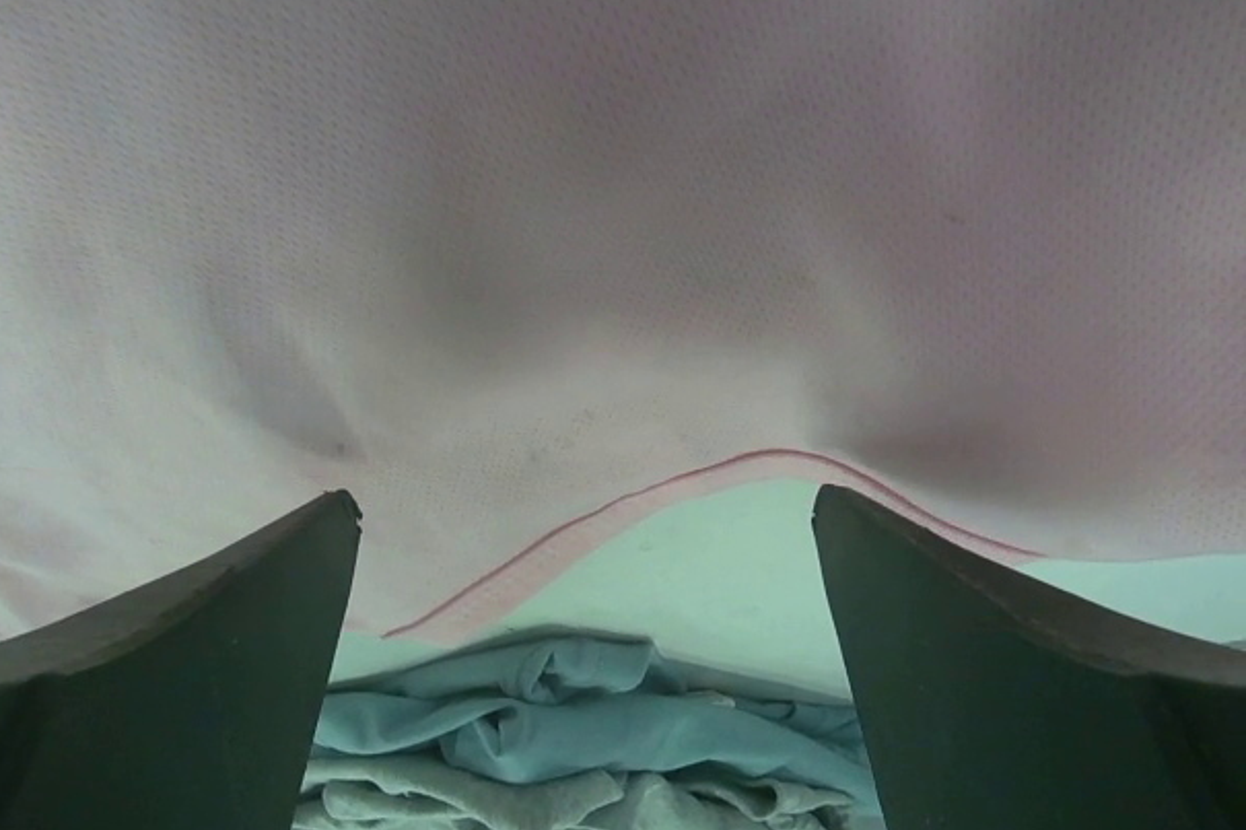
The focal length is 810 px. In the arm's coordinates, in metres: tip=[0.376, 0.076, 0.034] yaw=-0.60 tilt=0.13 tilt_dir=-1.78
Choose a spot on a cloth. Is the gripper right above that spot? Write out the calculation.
Cloth: at (530, 822)
Where the gripper would land: (577, 422)
Error right in the picture ≈ -0.021 m
Error up in the picture ≈ -0.168 m
Picture right, in the arm's axes = (cos(yaw), sin(yaw)) = (cos(-0.60), sin(-0.60)) = (0.825, -0.565)
Picture up, in the arm's axes = (-sin(yaw), cos(yaw)) = (0.565, 0.825)
Move = error right · picture right + error up · picture up = -0.021 · (0.825, -0.565) + (-0.168) · (0.565, 0.825) = (-0.112, -0.127) m
Goal = tip + move = (0.376, 0.076) + (-0.112, -0.127) = (0.264, -0.051) m
Length of the move = √((-0.112)² + (-0.127)²) = 0.169 m
Lined up (within 0.02 m)? 0.169 ≥ 0.02, so no
